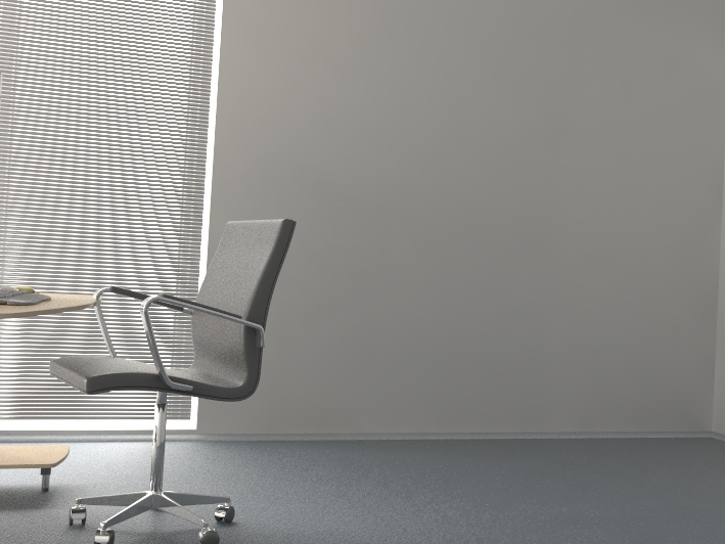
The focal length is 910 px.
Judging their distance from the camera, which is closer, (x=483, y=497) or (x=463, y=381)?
(x=483, y=497)

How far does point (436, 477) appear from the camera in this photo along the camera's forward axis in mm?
4012

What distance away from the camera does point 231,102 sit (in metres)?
4.58

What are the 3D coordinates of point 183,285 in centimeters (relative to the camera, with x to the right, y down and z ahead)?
(-90, 7, 460)

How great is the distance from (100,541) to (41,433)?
1.72 meters

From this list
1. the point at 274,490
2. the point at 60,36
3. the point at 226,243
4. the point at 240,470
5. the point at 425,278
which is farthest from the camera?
the point at 425,278

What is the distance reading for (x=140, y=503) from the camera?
9.71ft

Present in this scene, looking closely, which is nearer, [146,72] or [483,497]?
[483,497]

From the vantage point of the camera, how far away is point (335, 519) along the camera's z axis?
3253 mm

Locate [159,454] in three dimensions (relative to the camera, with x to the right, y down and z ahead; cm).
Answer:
(-67, 60, 302)

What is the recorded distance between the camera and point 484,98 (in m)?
5.00

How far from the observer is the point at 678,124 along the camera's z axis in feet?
17.7

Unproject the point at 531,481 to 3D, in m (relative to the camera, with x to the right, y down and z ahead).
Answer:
(0.75, 0.92, 4.02)

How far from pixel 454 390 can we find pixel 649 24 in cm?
246

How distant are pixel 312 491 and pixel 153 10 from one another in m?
2.50

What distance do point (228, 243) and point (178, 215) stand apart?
1.37 m

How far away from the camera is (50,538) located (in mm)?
2889

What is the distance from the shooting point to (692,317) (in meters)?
5.44

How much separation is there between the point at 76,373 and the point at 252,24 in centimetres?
242

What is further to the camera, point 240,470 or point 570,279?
point 570,279

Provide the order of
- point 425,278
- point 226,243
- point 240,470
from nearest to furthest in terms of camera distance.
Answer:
point 226,243, point 240,470, point 425,278

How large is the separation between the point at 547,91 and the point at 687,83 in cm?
96

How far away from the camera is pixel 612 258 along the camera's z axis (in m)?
5.26
